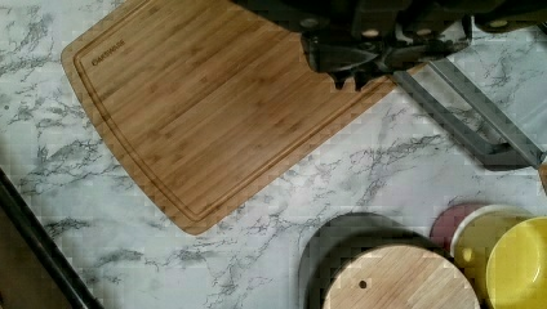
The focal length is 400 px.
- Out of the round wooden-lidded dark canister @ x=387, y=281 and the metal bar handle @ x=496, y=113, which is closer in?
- the round wooden-lidded dark canister
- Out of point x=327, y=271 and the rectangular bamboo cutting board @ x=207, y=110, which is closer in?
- point x=327, y=271
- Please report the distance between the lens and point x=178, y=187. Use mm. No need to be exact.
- 499mm
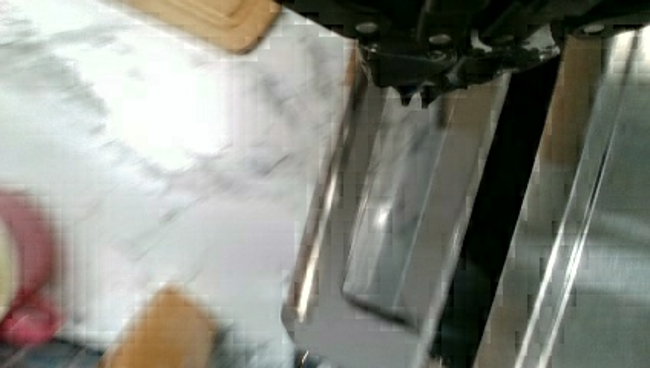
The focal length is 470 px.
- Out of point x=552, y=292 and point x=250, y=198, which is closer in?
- point x=552, y=292
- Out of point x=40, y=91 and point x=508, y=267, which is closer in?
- point x=508, y=267
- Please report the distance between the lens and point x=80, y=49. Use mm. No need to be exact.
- 347mm
